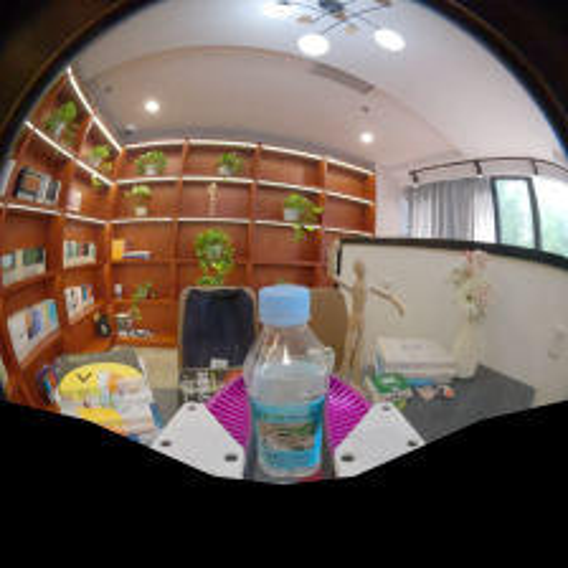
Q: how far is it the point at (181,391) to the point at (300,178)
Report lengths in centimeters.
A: Close to 264.1 cm.
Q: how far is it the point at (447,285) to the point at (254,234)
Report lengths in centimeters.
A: Close to 203.8 cm.
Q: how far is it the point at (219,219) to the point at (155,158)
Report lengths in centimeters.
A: Close to 99.8 cm.
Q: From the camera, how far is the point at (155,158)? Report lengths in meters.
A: Maybe 1.698 m.
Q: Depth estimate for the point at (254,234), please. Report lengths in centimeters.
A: Around 240.4 cm.
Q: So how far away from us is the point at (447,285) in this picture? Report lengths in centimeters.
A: That's 70.3 cm.
